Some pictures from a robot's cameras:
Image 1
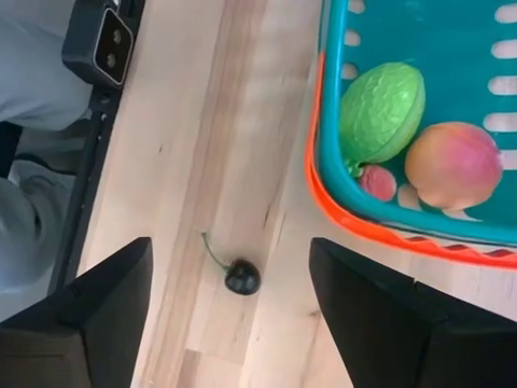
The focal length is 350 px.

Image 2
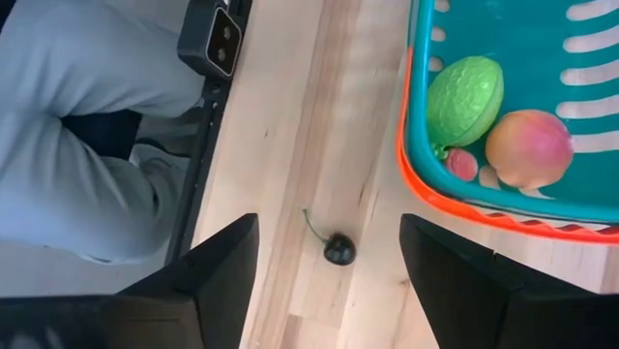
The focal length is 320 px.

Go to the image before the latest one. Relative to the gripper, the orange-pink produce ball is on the right.
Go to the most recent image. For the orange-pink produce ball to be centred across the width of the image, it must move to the left.
